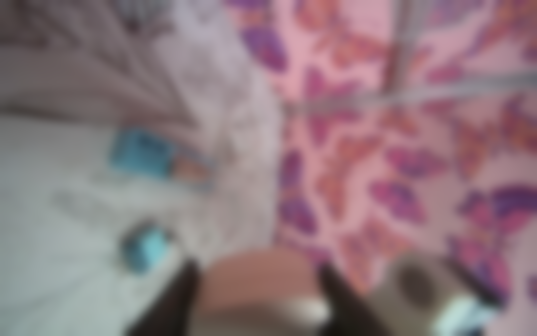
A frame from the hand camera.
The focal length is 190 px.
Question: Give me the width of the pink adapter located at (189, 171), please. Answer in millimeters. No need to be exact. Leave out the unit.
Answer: 33

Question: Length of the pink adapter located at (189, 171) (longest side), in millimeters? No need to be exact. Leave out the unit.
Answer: 66

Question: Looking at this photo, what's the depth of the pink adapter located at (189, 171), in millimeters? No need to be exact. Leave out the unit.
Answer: 259

